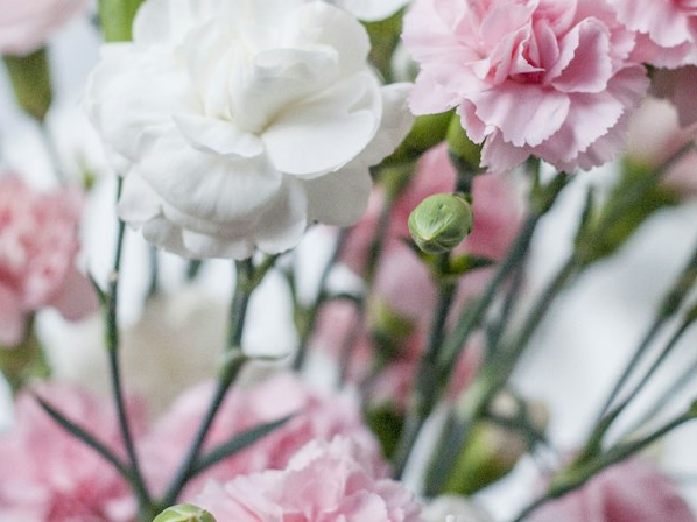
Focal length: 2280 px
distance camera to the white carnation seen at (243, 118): 13.9 inches.
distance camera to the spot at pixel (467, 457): 18.1 inches.
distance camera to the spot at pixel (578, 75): 14.2 inches.
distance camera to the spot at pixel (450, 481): 18.3 inches.
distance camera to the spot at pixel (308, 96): 14.1 inches.
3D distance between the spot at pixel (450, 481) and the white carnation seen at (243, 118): 5.4 inches.
